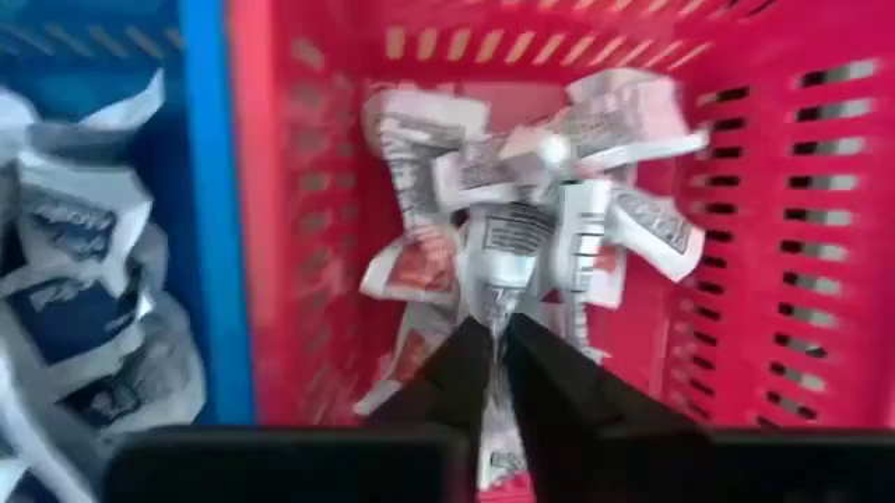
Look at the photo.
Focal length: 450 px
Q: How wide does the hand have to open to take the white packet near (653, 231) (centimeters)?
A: About 1.5 cm
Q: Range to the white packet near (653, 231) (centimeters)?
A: About 11.1 cm
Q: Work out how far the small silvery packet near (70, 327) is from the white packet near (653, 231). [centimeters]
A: About 13.2 cm
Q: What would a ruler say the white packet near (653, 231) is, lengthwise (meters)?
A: About 0.027 m
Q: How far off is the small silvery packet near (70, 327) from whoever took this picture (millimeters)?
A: About 92 mm
